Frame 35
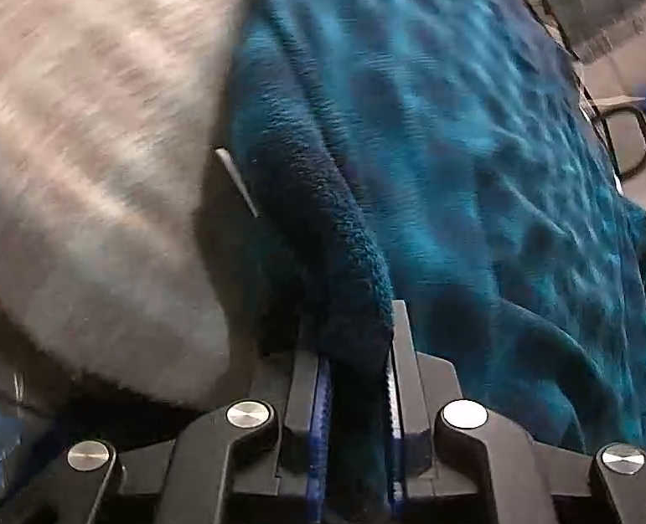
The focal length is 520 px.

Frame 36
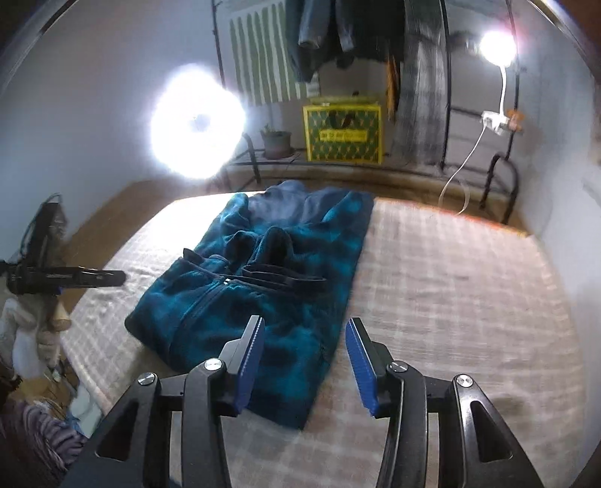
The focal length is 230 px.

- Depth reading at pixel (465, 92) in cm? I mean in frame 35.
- About 31.2 centimetres.
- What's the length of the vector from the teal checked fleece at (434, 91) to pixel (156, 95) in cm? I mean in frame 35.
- About 16.9 centimetres.
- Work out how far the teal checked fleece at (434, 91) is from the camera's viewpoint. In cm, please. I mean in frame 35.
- About 28.1 centimetres.
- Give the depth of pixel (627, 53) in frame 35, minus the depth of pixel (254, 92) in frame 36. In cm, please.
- 53.5 centimetres.
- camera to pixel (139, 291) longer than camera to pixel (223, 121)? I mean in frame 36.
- Nope.
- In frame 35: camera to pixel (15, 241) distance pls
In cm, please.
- About 13.9 centimetres.
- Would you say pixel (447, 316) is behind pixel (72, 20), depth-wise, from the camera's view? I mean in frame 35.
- Yep.
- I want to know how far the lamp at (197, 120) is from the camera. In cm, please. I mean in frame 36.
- About 65.9 centimetres.
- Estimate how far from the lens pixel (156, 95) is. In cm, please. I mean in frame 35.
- About 17.7 centimetres.
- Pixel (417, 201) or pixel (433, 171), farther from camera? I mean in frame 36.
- Pixel (417, 201).
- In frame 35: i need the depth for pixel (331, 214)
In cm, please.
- About 11.5 centimetres.
